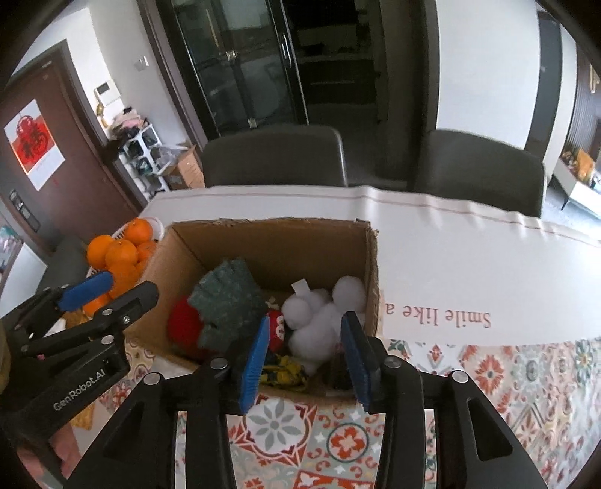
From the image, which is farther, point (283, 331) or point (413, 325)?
point (413, 325)

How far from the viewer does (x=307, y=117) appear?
3.899 ft

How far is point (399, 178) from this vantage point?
4.882ft

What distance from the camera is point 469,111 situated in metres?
0.757

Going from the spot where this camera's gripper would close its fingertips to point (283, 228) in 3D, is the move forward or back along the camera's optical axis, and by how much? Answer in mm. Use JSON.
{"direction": "forward", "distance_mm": 88}

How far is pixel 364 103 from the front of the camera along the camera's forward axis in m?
2.409

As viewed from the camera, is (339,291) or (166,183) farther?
(166,183)

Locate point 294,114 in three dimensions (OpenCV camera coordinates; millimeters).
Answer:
(-56, -859, 1193)

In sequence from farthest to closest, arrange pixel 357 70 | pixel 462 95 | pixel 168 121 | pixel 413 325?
pixel 357 70 → pixel 168 121 → pixel 462 95 → pixel 413 325

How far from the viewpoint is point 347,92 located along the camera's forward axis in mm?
2337

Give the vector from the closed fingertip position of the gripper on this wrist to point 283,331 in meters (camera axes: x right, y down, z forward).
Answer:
(-0.024, 0.043, 0.118)

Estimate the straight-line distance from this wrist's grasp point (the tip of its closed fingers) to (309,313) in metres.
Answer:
0.113

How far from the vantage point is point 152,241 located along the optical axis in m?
0.415

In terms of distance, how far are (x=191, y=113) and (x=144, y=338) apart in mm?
1597

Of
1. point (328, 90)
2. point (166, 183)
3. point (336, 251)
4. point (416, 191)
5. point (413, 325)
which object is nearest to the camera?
point (336, 251)

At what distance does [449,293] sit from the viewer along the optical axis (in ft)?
0.949

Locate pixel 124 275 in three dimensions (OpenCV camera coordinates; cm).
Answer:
(-28.3, 2.6, 28.5)

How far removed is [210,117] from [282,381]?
1655 millimetres

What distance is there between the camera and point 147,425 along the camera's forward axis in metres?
0.045

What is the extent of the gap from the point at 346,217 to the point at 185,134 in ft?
5.038

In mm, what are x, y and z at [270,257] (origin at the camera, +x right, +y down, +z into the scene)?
(-38, -2, 260)

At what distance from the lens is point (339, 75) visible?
2.171 m

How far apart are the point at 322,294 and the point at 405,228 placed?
0.210 metres

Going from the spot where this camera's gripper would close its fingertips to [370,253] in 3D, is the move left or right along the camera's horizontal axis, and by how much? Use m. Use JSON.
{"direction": "right", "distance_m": 0.055}

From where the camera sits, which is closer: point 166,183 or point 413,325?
point 413,325

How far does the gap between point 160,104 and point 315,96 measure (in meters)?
2.080

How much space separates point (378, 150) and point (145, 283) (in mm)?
1591
